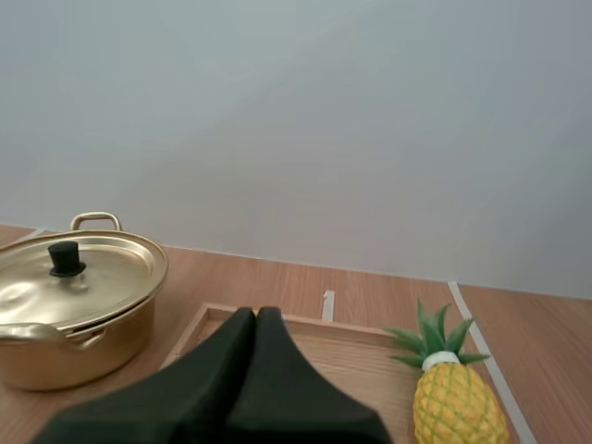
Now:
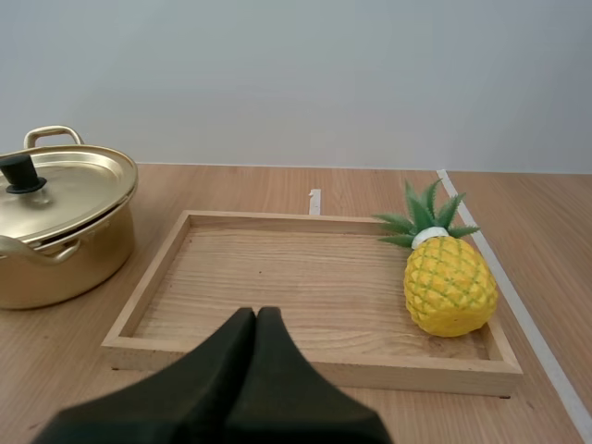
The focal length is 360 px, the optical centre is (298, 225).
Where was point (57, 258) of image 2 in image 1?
[84, 346]
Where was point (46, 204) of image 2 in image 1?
[83, 290]
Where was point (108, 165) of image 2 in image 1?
[142, 253]
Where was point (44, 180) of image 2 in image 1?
[84, 266]
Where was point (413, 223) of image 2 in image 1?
[423, 343]
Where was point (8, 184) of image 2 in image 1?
[52, 266]
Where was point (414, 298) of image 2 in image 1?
[424, 428]
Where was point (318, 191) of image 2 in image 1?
[332, 293]
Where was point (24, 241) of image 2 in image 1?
[59, 329]
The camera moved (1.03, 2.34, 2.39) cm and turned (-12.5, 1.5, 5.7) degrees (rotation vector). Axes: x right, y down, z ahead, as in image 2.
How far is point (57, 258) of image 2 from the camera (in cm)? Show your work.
In image 1: (84, 346)
Lens distortion: small
Without the rotation = (84, 346) rotated by (12.5, -1.5, -5.7) degrees = (92, 285)
Parallax in x = 92 − 57 = 35 px
Pixels from centre = 92 − 298 = -206 px
Depth = (focal length × move right − pixels from centre × move ahead) / parallax = (360 × 1.03 − (-206) × 2.39) / 35 = (370.8 − (-492.34)) / 35 = 863.14 / 35 = 24.7 cm
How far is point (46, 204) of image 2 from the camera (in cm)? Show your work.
In image 1: (83, 290)
Lens distortion: small
Without the rotation = (83, 290) rotated by (12.5, -1.5, -5.7) degrees = (78, 233)
Parallax in x = 78 − 46 = 32 px
Pixels from centre = 78 − 298 = -220 px
Depth = (focal length × move right − pixels from centre × move ahead) / parallax = (360 × 1.03 − (-220) × 2.39) / 32 = (370.8 − (-525.8)) / 32 = 896.6 / 32 = 28.0 cm
